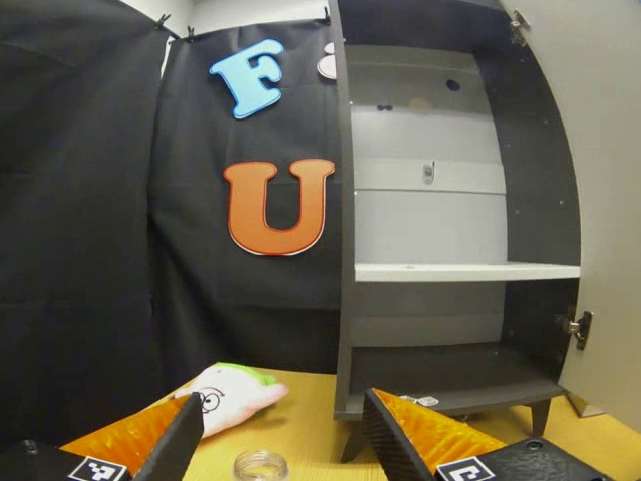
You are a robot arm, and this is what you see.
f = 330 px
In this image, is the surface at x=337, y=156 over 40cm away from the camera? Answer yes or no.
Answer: yes
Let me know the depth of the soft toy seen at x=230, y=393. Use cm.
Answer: 46.8cm from the camera.
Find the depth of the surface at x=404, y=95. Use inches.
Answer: Roughly 25.6in.
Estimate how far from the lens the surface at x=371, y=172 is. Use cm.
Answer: 65.9cm, roughly.
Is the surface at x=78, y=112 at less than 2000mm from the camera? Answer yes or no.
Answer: yes
